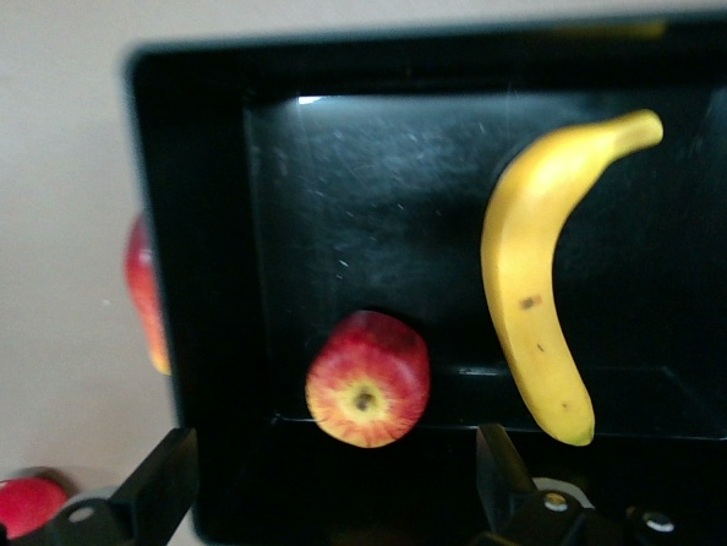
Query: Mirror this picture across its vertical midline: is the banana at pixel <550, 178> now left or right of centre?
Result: Left.
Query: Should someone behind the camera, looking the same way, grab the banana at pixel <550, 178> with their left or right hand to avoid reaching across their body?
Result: Right.
